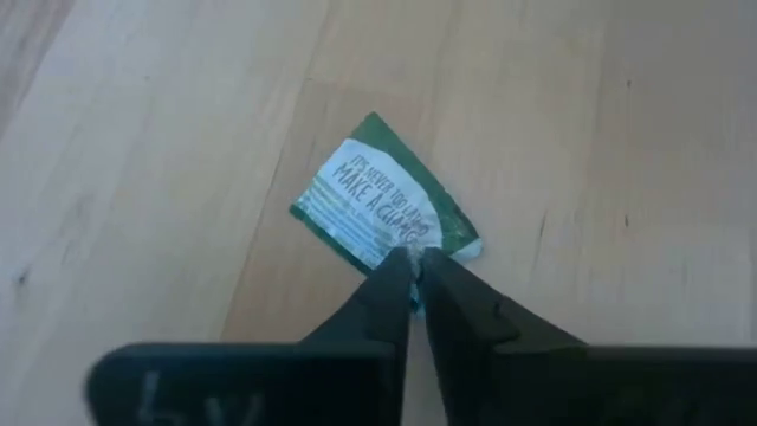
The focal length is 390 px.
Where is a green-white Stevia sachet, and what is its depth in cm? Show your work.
Position in the image: (374, 206)
Edges: (347, 260), (432, 175)
Span in the image = sqrt((432 - 347)^2 + (260 - 175)^2) = 120 px
True span ≈ 3.2 cm
Depth = focal length * true span / span in the image = 390 * 3.2 / 120 = 10.4 cm
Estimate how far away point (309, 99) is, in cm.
11.7
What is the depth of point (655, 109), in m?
0.112
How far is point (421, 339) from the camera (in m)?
0.099
